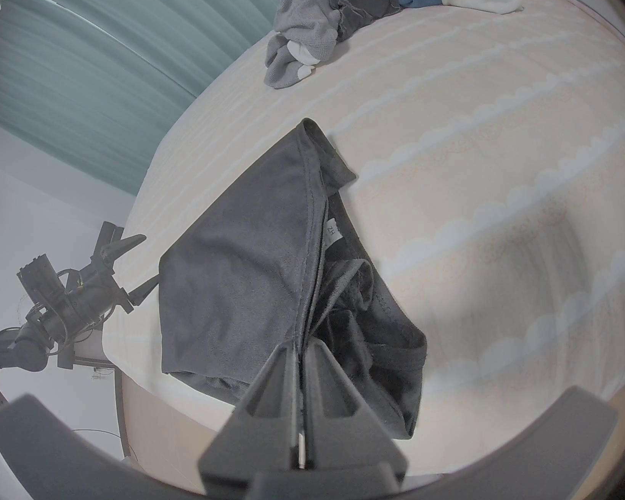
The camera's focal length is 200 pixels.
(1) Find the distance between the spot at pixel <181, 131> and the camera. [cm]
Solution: ~68.7 centimetres
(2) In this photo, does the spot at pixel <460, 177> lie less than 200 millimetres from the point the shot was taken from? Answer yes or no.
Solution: yes
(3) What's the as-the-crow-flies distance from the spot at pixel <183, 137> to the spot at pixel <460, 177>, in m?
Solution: ~0.846 metres
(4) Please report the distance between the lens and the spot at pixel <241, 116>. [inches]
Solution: ~13.1 inches
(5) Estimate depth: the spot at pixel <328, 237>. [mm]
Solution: ~144 millimetres
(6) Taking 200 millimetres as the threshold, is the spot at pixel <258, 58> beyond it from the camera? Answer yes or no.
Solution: yes
